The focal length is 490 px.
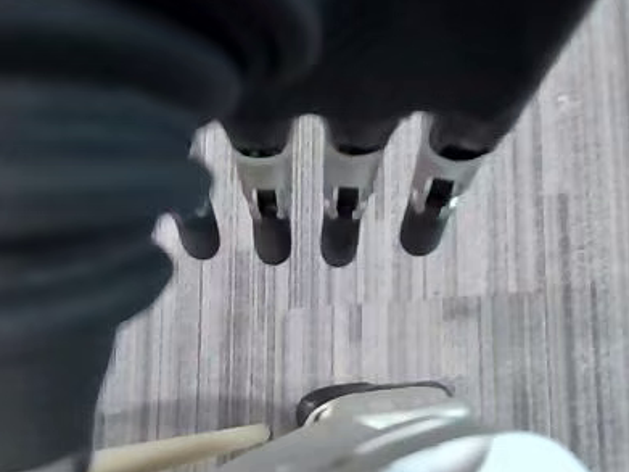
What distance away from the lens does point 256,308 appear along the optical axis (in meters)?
0.633

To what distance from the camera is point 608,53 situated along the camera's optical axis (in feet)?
2.027

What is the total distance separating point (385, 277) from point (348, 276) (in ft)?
0.153

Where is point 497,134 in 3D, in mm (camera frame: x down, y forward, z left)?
(-19, 99, -36)

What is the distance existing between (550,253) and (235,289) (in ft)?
1.281

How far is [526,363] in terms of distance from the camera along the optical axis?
536 mm

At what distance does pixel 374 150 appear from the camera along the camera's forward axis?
12.1 centimetres

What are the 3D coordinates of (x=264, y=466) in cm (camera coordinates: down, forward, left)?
(6.2, 12.4, 1.4)

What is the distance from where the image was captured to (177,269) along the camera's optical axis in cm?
67.7

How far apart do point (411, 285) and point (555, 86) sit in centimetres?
29.4

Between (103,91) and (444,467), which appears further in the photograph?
(444,467)

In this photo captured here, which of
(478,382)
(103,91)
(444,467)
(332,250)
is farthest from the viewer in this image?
(478,382)

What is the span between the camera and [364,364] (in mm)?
577

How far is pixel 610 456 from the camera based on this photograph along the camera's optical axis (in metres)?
0.490

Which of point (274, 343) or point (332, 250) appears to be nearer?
point (332, 250)

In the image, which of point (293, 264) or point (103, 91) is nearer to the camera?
point (103, 91)

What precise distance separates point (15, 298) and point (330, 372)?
0.563m

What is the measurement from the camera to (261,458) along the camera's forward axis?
0.130 m

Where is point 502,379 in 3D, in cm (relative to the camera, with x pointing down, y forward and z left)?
(16.3, 53.6, -21.5)

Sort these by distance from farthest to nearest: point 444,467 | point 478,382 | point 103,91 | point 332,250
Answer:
point 478,382 > point 332,250 > point 444,467 > point 103,91

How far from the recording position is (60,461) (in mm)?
57

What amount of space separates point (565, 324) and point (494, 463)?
534mm

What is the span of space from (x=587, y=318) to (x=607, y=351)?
4.2 cm
